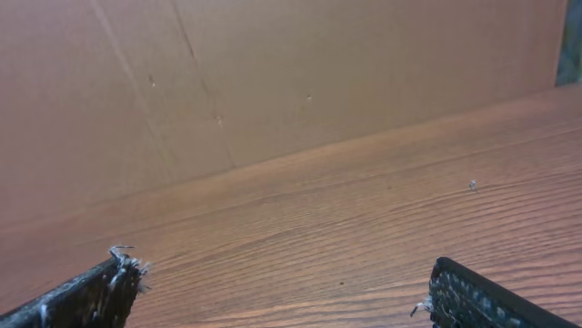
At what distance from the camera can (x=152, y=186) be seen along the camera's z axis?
0.684 metres

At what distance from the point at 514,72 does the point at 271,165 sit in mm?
509

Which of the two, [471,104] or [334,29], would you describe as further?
[471,104]

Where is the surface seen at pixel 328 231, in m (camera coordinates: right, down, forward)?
(0.053, 0.090, 0.385)

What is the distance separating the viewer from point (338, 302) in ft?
0.947

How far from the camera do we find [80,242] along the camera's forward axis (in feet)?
1.809

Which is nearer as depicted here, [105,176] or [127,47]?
[127,47]

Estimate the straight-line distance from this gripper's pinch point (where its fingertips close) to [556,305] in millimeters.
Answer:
265

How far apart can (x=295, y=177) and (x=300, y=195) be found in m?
0.069

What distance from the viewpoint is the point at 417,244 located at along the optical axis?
32.5 centimetres

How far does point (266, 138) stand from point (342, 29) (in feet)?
0.841

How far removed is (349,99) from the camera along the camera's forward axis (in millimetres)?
593

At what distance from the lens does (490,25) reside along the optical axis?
1.746 feet

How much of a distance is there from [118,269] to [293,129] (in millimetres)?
550

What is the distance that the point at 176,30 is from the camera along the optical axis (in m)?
0.542

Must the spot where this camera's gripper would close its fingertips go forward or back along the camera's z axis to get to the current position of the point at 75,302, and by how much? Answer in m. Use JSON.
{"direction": "back", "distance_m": 0.027}

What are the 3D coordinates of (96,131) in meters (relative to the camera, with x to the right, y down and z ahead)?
(-0.411, -0.066, 0.629)

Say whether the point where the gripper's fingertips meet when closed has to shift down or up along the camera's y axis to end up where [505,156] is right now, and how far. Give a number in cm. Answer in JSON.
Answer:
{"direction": "up", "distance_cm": 4.4}

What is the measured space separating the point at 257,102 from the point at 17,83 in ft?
1.582

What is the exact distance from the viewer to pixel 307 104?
23.58 inches

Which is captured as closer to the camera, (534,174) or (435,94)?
(534,174)

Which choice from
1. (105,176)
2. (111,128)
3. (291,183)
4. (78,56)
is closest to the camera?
(291,183)

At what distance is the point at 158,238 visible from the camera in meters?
0.490

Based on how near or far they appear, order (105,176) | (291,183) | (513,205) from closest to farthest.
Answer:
(513,205)
(291,183)
(105,176)

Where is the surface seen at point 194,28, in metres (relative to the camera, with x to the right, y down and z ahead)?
(-0.173, -0.246, 0.540)

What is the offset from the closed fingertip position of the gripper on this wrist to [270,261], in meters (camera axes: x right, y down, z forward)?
(-0.022, 0.087, 0.272)

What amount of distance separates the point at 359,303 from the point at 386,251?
0.074m
